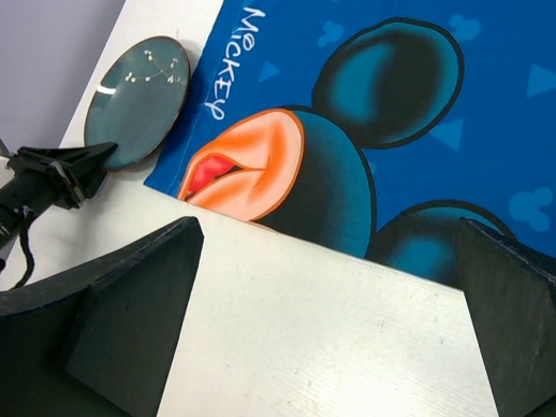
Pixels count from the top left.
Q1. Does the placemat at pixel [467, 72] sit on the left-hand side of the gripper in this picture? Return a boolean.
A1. false

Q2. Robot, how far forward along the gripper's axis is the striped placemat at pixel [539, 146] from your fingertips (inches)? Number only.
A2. no striped placemat in view

